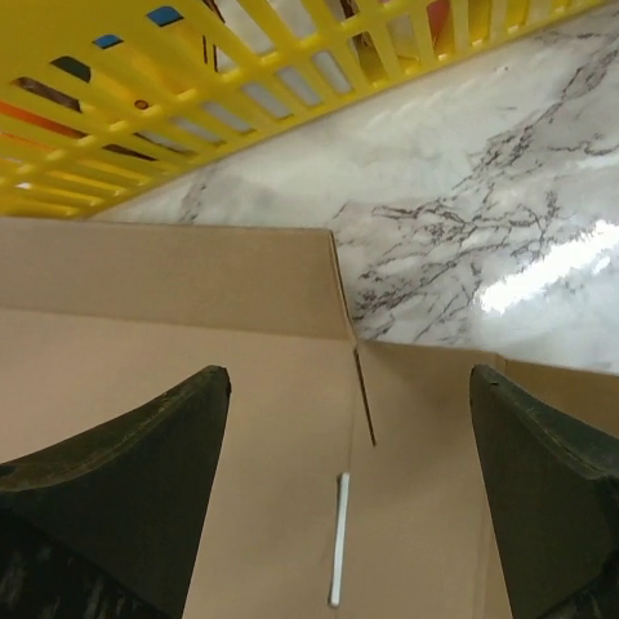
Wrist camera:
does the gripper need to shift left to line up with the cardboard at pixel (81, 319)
yes

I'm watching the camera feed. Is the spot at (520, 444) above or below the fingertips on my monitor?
The spot at (520, 444) appears below the fingertips in the photo.

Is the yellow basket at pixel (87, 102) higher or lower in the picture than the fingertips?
In the picture, the yellow basket at pixel (87, 102) appears higher than the fingertips.

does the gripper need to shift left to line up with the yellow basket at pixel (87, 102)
yes

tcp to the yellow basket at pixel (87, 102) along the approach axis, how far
3.1 inches forward.

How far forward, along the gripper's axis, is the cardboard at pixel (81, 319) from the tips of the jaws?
3.5 inches in the pointing direction.

